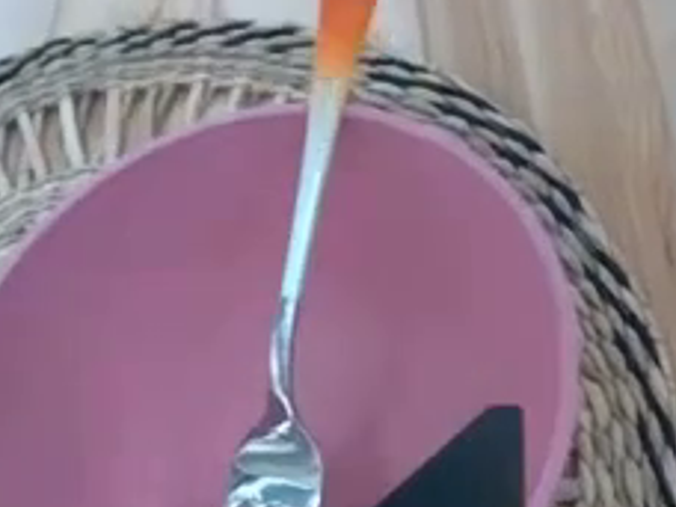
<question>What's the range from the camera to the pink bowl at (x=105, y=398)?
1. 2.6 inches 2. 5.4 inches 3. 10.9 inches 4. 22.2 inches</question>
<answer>3. 10.9 inches</answer>
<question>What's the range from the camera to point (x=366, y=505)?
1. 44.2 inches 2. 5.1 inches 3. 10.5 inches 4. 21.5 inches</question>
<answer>3. 10.5 inches</answer>
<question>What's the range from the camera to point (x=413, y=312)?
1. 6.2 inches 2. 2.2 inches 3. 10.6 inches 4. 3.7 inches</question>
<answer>3. 10.6 inches</answer>
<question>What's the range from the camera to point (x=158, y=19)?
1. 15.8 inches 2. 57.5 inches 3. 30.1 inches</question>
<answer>1. 15.8 inches</answer>
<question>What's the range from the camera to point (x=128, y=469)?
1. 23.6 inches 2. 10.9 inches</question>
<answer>2. 10.9 inches</answer>
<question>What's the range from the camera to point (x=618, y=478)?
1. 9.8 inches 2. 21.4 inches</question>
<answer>1. 9.8 inches</answer>
